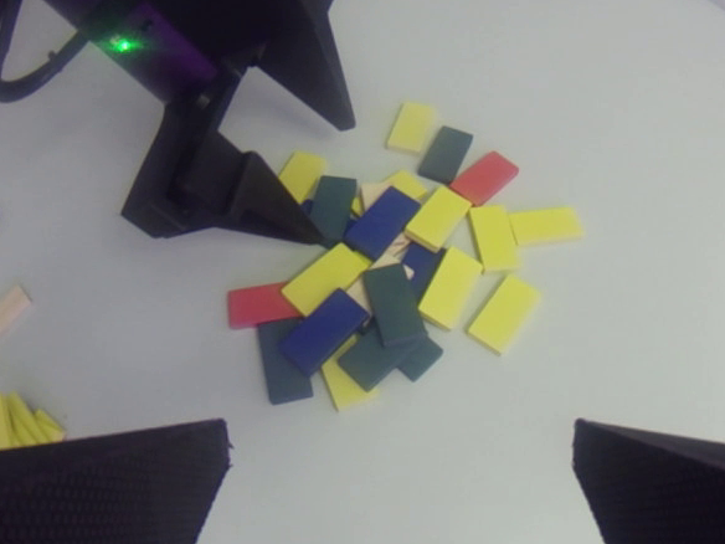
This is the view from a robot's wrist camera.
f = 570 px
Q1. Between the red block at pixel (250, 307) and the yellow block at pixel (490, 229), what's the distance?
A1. 13.7 centimeters

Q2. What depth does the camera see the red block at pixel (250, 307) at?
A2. 28.6 centimeters

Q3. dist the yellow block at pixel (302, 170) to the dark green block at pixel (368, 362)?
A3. 13.0 centimeters

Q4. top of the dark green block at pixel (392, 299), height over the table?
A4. 1.6 centimeters

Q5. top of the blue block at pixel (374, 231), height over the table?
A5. 1.6 centimeters

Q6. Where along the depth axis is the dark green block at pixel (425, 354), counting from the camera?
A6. 27.6 centimeters

